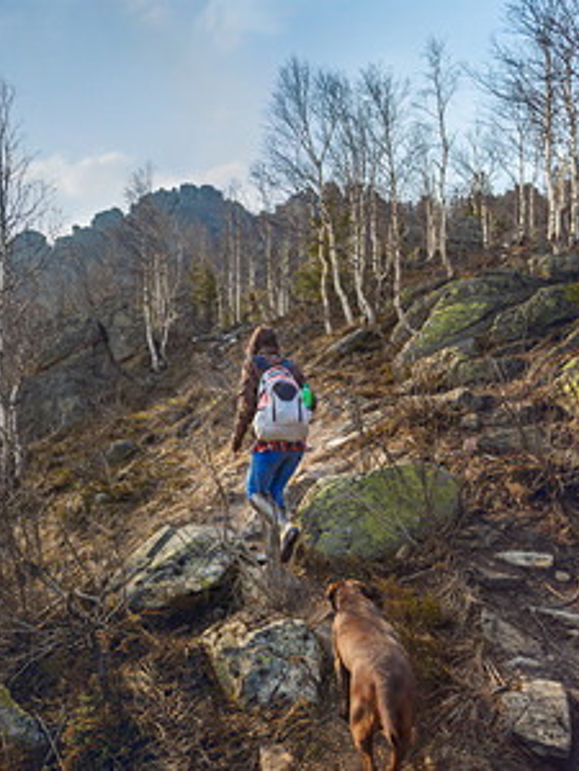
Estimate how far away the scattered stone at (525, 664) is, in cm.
261.0
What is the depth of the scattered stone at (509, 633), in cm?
282.6
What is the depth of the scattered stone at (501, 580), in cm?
333.6
